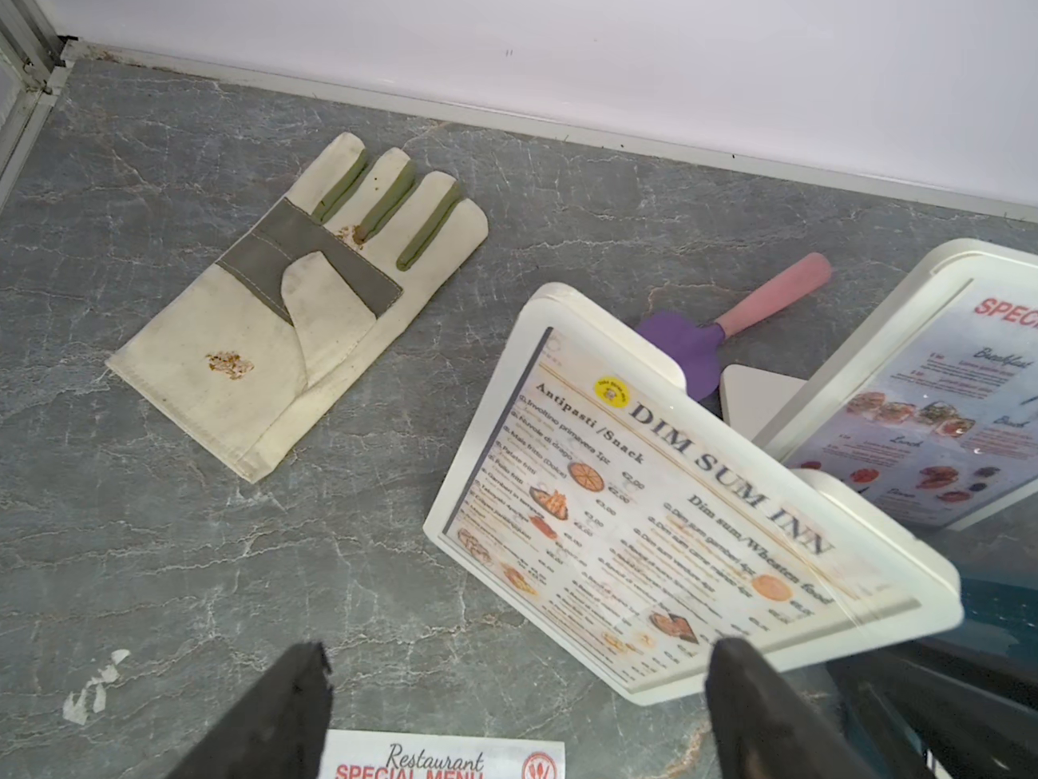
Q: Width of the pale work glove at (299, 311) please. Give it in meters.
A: 0.133 meters
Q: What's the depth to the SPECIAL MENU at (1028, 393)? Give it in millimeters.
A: 269 millimeters
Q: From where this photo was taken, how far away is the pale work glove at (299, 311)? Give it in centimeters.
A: 38.3 centimeters
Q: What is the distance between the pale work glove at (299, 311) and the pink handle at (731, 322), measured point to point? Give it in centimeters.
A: 33.0 centimeters
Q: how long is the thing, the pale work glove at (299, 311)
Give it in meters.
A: 0.244 meters
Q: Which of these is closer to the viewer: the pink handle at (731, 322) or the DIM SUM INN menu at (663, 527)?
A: the DIM SUM INN menu
